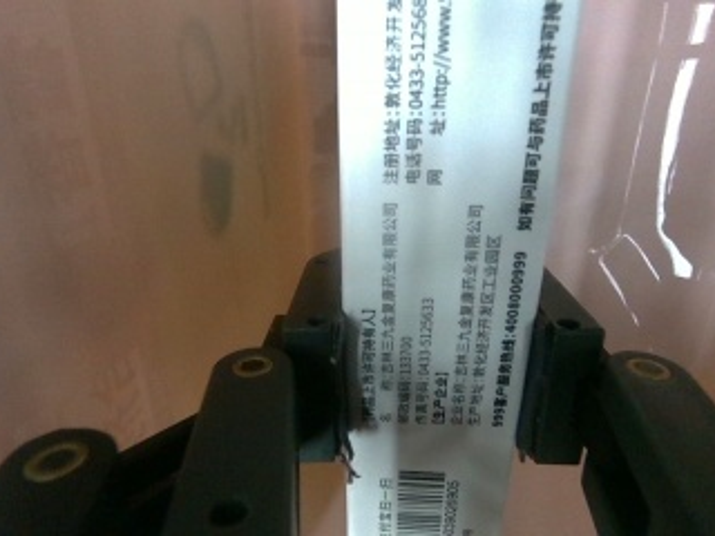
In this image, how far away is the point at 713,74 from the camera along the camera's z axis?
13.3cm

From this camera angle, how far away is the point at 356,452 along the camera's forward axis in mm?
85

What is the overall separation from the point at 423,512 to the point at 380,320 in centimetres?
4.0

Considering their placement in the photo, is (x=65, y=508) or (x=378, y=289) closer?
(x=65, y=508)

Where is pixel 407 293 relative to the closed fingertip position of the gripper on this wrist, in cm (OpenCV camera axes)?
(-0.5, -0.3, -3.8)

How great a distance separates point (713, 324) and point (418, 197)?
0.506 feet

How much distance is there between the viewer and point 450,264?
71 millimetres

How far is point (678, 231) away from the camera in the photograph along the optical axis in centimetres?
15.3

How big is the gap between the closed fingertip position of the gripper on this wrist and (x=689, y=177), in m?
0.10

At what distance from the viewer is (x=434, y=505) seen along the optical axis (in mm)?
89

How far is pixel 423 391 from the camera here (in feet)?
0.26

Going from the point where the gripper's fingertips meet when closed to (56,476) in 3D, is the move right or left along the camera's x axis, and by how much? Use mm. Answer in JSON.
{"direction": "left", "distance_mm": 46}

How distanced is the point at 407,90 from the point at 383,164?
0.033 feet

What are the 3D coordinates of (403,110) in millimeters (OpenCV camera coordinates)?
(6, -21, 64)

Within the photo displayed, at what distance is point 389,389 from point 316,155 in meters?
0.08

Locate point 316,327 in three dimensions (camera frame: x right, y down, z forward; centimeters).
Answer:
(-0.6, 0.9, 7.5)

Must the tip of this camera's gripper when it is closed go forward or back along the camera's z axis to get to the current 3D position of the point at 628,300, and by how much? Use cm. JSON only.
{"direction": "forward", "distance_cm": 5.3}

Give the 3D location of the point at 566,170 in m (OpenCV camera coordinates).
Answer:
(0.066, -0.031, 0.150)

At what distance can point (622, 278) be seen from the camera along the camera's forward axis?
0.16m

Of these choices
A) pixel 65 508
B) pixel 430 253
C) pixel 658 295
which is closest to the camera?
pixel 65 508

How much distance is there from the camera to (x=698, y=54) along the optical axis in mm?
132

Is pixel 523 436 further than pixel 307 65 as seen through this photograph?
No

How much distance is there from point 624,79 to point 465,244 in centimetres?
10.4

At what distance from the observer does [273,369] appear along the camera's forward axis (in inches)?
2.76

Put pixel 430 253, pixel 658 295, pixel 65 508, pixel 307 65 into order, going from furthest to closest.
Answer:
pixel 658 295, pixel 307 65, pixel 430 253, pixel 65 508

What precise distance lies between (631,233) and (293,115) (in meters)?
0.11
